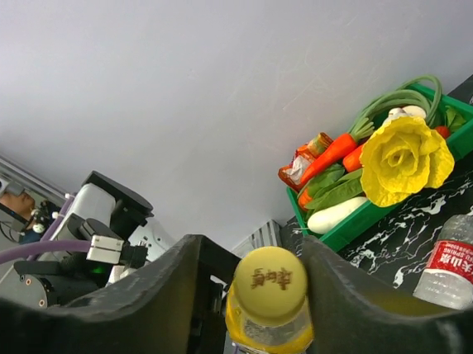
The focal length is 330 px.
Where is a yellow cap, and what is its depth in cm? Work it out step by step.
Pixel: (269, 284)
Endpoints: (269, 247), (269, 325)
Apparent span = 325 − 247 = 78 px
Real span ≈ 3.1 cm
Depth = focal length × real span ÷ apparent span = 330 × 3.1 ÷ 78 = 13.1 cm
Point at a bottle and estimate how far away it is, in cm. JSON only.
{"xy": [451, 276], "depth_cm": 40.7}
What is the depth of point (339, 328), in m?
0.077
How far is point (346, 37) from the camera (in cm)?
65.6
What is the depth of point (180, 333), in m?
0.103
